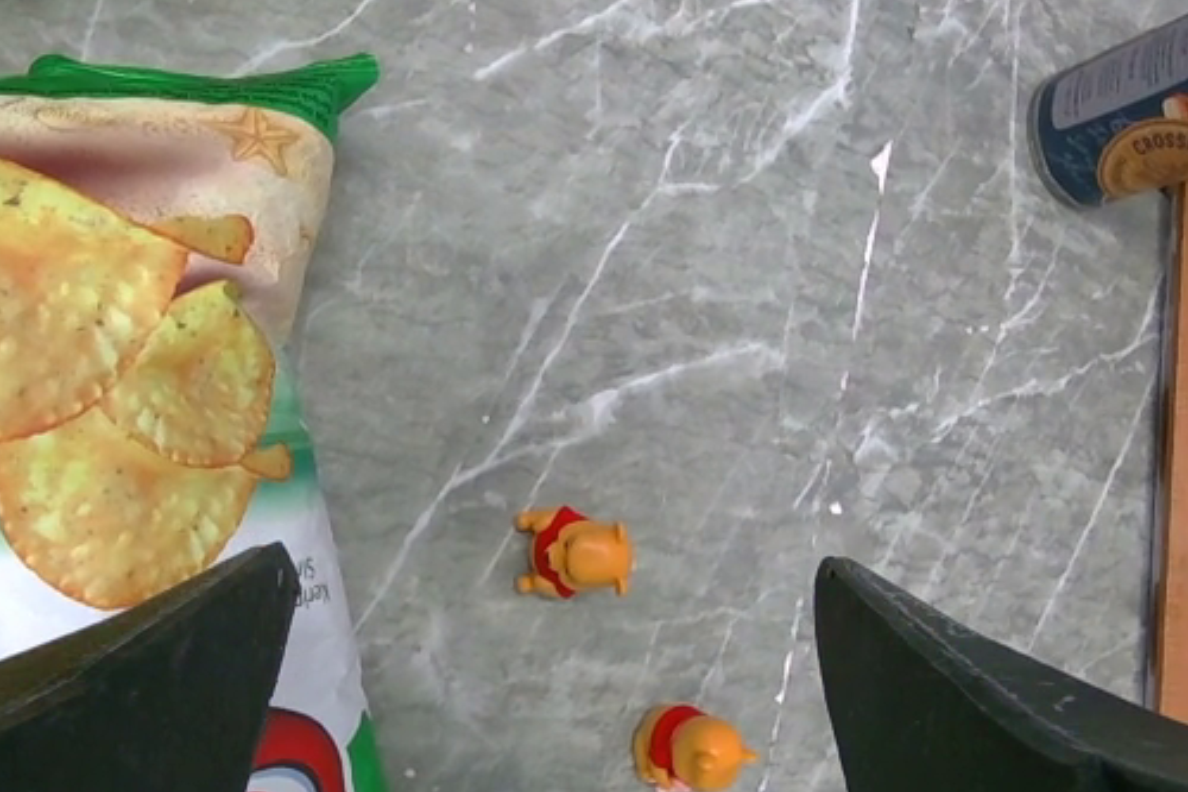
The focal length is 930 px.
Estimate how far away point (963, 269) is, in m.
0.449
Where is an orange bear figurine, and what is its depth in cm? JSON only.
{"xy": [576, 555], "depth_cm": 30.3}
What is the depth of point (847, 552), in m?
0.408
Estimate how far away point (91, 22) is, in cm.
28.6
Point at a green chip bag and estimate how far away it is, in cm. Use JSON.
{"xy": [70, 241], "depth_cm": 20.3}
